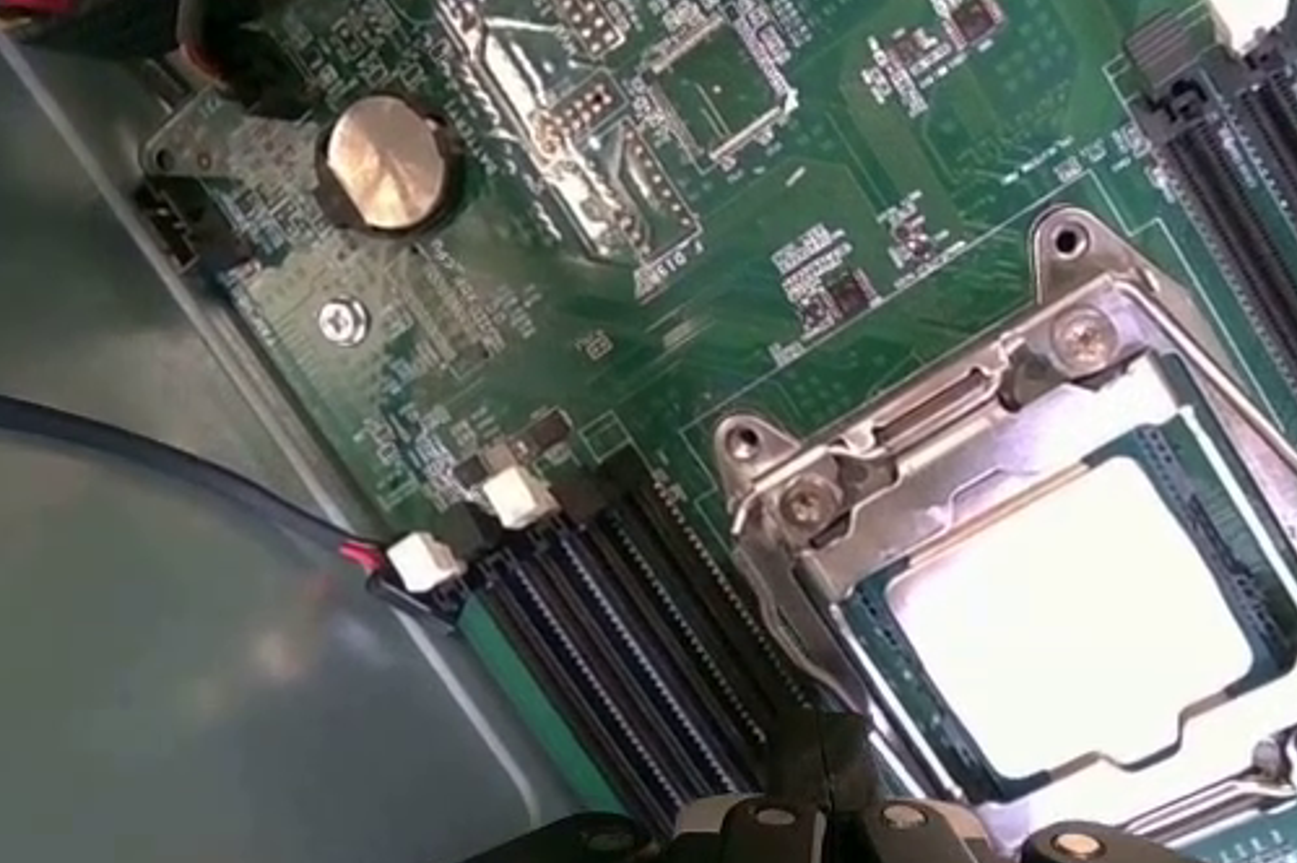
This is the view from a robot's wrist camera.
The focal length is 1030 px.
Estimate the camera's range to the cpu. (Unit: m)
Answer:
0.150 m
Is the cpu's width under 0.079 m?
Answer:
yes
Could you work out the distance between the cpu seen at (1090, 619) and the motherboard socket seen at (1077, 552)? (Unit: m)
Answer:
0.011 m
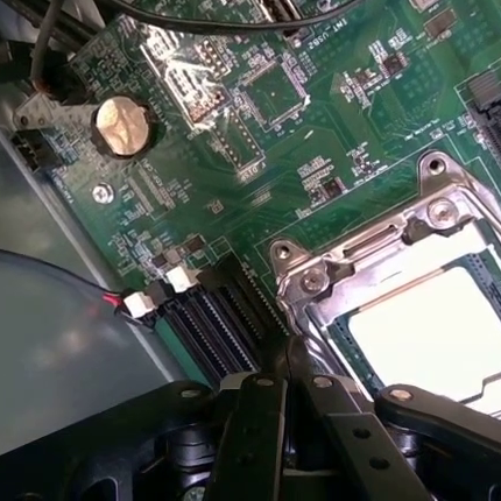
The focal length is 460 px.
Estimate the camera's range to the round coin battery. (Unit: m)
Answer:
0.157 m
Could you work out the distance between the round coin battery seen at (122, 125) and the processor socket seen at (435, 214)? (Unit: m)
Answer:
0.106 m
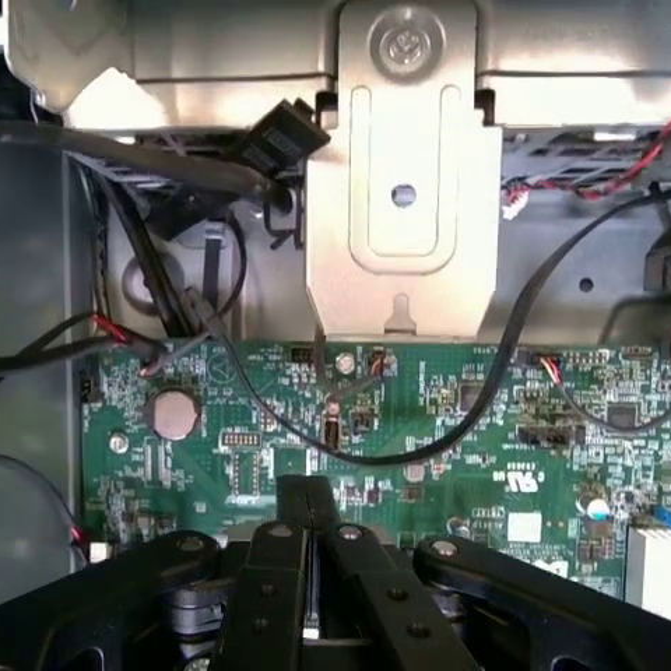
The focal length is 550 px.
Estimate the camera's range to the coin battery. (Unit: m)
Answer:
0.228 m
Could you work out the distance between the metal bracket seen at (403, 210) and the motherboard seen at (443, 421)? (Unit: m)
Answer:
0.115 m
